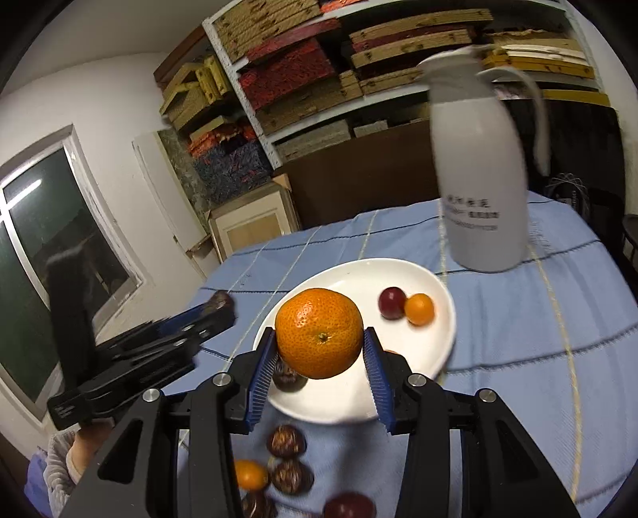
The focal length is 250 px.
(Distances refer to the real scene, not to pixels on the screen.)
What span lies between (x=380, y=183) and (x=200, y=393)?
3.684ft

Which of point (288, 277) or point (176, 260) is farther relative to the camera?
point (176, 260)

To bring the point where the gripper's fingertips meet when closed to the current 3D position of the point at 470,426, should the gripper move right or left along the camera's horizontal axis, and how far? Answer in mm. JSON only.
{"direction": "right", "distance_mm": 47}

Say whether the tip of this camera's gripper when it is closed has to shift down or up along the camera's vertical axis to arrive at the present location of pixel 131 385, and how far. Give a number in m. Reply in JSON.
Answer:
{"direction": "down", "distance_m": 0.029}

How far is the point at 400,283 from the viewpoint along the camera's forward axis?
33.7 cm

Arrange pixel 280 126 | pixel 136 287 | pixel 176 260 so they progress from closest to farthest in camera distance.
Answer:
pixel 280 126 → pixel 136 287 → pixel 176 260

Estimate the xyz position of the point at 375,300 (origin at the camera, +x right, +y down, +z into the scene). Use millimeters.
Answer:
(77, 41, 339)

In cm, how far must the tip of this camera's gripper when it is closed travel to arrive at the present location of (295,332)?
2.5

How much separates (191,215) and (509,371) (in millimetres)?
1681

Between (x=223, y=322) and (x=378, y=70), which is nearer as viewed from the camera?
(x=223, y=322)

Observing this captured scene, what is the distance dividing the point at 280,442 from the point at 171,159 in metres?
1.657

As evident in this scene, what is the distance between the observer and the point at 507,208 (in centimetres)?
23.3

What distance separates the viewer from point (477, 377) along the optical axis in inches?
7.56

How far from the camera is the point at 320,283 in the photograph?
1.292ft

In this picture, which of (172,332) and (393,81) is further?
(393,81)

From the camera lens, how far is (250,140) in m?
1.283

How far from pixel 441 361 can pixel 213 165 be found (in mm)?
1613

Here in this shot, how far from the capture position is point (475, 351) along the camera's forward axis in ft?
0.708

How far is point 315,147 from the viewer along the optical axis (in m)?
1.105

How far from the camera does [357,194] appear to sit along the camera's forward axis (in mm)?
1111

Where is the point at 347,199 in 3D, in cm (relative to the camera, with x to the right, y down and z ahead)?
(12.7, -34.7, 113.8)

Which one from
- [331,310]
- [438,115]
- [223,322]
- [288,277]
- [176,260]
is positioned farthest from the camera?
[176,260]

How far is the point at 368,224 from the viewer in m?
0.549

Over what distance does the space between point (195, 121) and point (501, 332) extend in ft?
5.813

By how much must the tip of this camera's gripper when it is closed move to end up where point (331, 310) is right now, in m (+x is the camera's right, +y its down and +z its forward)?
(0.004, -0.019, -0.017)

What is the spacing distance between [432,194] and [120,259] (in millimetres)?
1676

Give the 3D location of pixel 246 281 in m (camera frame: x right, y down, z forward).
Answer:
(-0.177, 0.023, 0.572)
